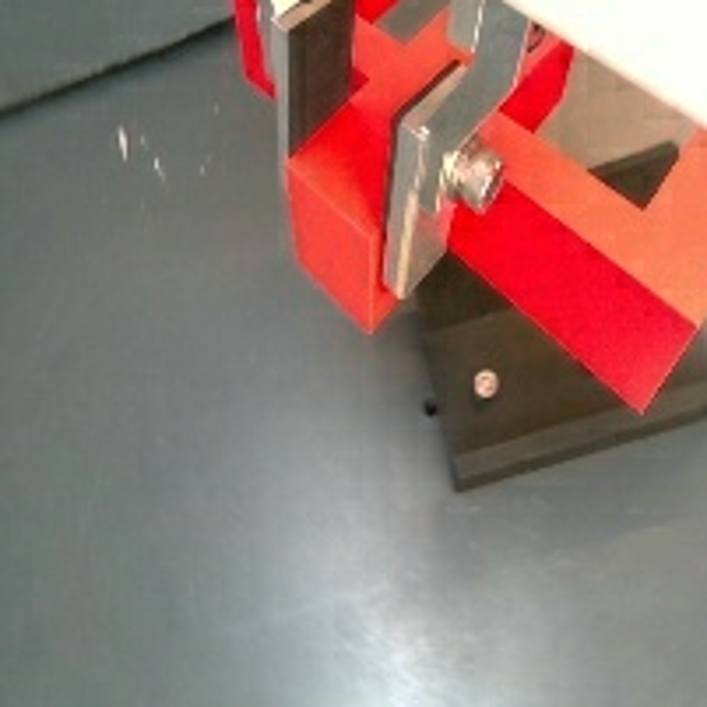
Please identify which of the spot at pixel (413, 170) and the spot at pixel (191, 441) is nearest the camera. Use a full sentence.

Between the spot at pixel (413, 170) and the spot at pixel (191, 441), the one that comes first in depth is the spot at pixel (413, 170).

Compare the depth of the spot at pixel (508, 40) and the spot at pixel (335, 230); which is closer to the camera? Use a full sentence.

Of the spot at pixel (335, 230) and the spot at pixel (508, 40), the one nearer the lens is the spot at pixel (508, 40).

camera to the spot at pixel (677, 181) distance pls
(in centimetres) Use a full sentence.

In camera coordinates, the spot at pixel (677, 181) has a depth of 14.7 centimeters.

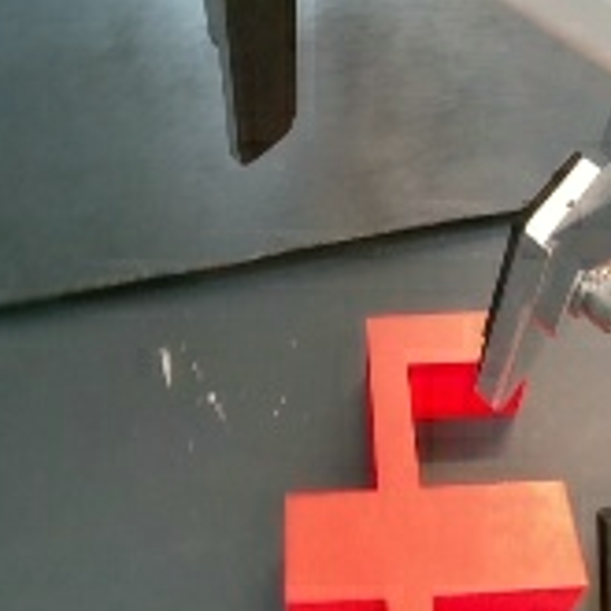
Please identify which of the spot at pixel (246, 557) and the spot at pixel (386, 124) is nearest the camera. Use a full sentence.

Between the spot at pixel (246, 557) and the spot at pixel (386, 124), the one that comes first in depth is the spot at pixel (246, 557).

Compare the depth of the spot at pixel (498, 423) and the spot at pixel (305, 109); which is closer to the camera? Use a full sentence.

Of the spot at pixel (305, 109) and the spot at pixel (498, 423), the one nearer the lens is the spot at pixel (498, 423).

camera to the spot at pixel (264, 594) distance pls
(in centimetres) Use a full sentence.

In camera coordinates, the spot at pixel (264, 594) has a depth of 21.8 centimeters.

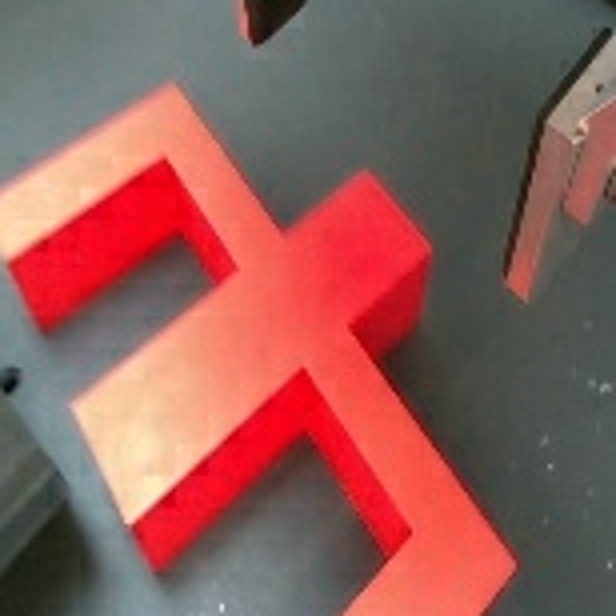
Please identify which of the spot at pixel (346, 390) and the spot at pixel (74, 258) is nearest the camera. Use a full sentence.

Between the spot at pixel (346, 390) and the spot at pixel (74, 258), the one that comes first in depth is the spot at pixel (346, 390).

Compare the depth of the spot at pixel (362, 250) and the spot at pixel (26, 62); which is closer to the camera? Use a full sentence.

Of the spot at pixel (26, 62) and the spot at pixel (362, 250), the one nearer the lens is the spot at pixel (362, 250).

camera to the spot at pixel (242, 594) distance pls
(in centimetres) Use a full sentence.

In camera coordinates, the spot at pixel (242, 594) has a depth of 17.5 centimeters.

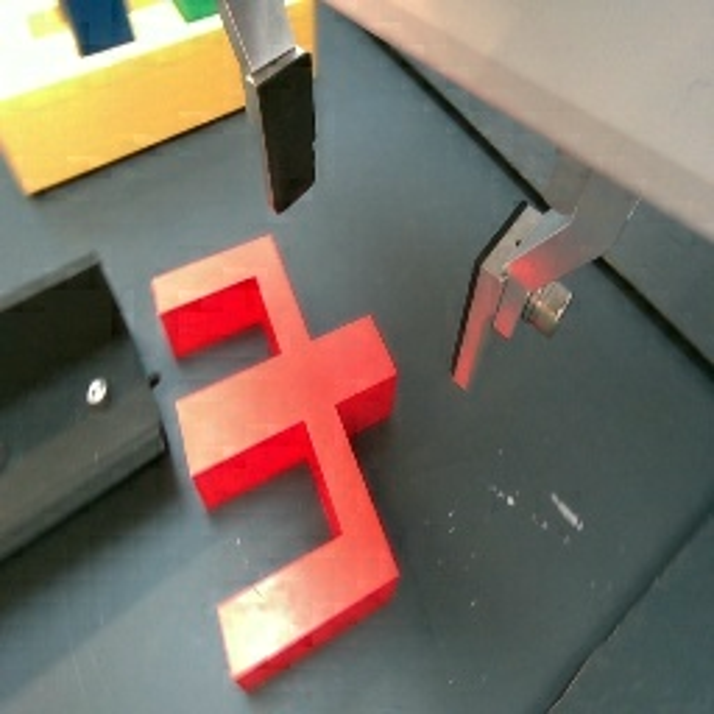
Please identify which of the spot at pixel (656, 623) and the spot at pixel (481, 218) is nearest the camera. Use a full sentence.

Between the spot at pixel (656, 623) and the spot at pixel (481, 218), the one that comes first in depth is the spot at pixel (656, 623).

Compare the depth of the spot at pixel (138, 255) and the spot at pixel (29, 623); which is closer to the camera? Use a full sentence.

Of the spot at pixel (29, 623) and the spot at pixel (138, 255), the one nearer the lens is the spot at pixel (29, 623).

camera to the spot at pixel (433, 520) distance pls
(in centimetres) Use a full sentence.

In camera coordinates, the spot at pixel (433, 520) has a depth of 21.0 centimeters.

